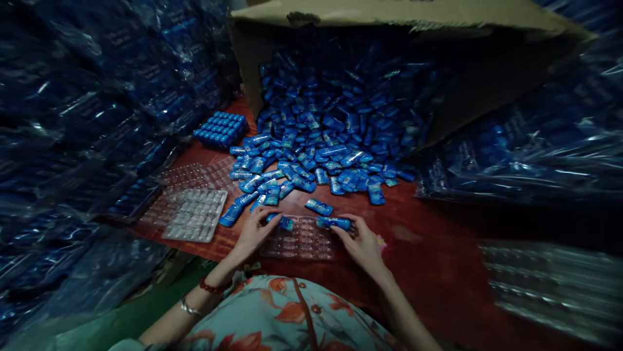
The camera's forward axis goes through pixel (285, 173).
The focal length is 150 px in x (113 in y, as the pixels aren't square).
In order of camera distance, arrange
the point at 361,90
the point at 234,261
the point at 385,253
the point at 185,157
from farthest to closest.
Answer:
the point at 185,157, the point at 361,90, the point at 385,253, the point at 234,261

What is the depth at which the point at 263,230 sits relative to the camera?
0.303 m

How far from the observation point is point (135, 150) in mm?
398

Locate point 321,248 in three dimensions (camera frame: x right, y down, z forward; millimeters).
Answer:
(86, 237, 366)

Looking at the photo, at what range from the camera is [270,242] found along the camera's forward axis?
1.232 feet

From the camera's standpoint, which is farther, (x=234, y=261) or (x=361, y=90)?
(x=361, y=90)

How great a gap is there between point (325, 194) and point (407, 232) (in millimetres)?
228

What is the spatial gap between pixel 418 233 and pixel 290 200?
1.092 ft

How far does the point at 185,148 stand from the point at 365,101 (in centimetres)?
59.9

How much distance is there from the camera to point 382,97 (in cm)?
39.7

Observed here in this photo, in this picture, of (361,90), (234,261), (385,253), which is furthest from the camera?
(361,90)

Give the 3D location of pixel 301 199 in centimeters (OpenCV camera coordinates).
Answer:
(4.6, 9.3, 43.1)

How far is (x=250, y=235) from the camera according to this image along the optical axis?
0.294 meters

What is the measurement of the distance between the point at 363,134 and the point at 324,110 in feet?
0.488

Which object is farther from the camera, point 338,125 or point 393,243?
point 338,125

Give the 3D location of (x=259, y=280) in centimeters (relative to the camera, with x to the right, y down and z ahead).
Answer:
(-5.0, 26.9, 29.2)

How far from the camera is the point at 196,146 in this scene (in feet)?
1.767

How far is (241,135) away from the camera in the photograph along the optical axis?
54.6cm

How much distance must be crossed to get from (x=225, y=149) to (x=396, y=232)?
580 mm

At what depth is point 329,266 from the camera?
1.147ft

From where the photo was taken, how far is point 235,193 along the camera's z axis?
0.446 m

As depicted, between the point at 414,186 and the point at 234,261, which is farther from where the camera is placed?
the point at 414,186

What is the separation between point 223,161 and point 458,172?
57.7 centimetres
